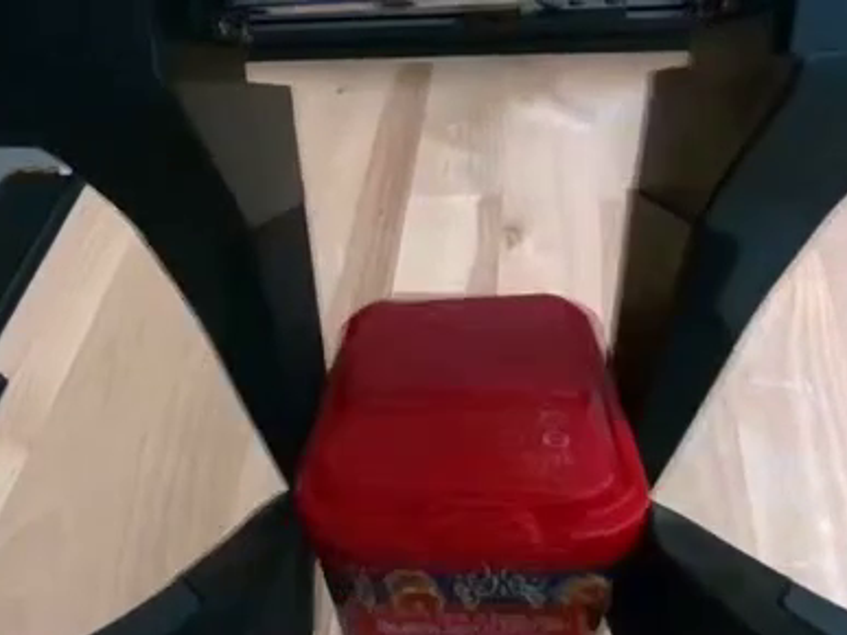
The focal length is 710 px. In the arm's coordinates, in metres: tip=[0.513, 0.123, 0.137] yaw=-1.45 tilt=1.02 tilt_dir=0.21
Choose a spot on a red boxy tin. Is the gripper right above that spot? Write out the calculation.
Red boxy tin: pixel (473, 482)
Where the gripper would land: (466, 519)
Offset right in the image ~ 0.002 m
Offset up in the image ~ -0.005 m, ignoring height (the point only appears above the landing spot because of the viewpoint)
Image right, in the arm's axes = (cos(yaw), sin(yaw)) = (cos(-1.45), sin(-1.45)) = (0.121, -0.993)
Image up, in the arm's axes = (-sin(yaw), cos(yaw)) = (0.993, 0.121)
Move = offset right * image right + offset up * image up = 0.002 * (0.121, -0.993) + (-0.005) * (0.993, 0.121) = (-0.005, -0.003) m
Target = tip + move = (0.513, 0.123) + (-0.005, -0.003) = (0.508, 0.120) m
Distance to move = sqrt((-0.005)**2 + (-0.003)**2) = 0.006 m
Lined up (within 0.02 m)? 0.006 < 0.02, so yes
